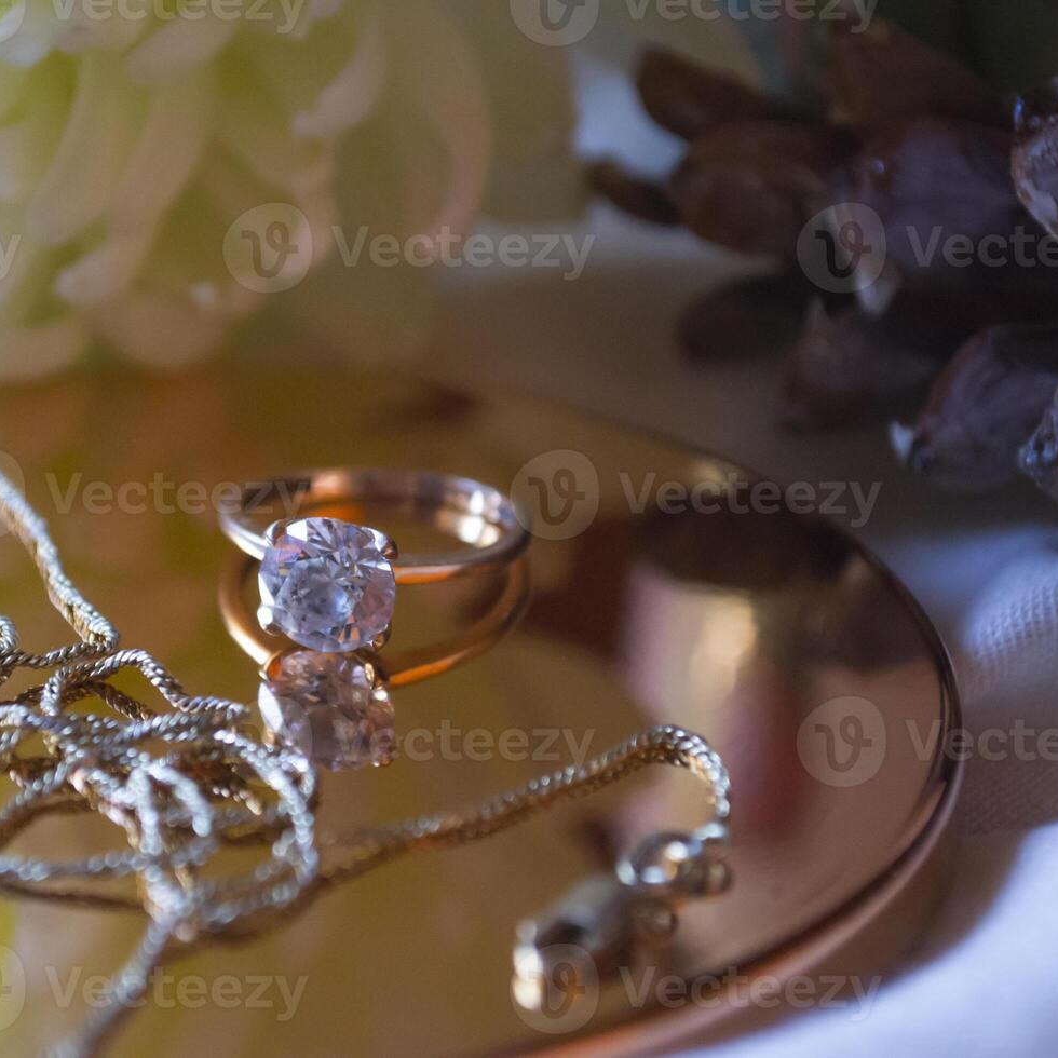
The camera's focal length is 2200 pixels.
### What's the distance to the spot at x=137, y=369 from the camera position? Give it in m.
0.182

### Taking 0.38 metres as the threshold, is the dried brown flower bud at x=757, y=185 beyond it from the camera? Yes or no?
no

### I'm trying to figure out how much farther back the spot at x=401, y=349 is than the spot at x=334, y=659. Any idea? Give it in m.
0.046

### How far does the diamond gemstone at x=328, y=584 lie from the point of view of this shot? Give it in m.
0.141

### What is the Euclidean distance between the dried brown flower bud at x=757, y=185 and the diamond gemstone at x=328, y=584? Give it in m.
0.050

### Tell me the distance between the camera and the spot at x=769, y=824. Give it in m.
0.128

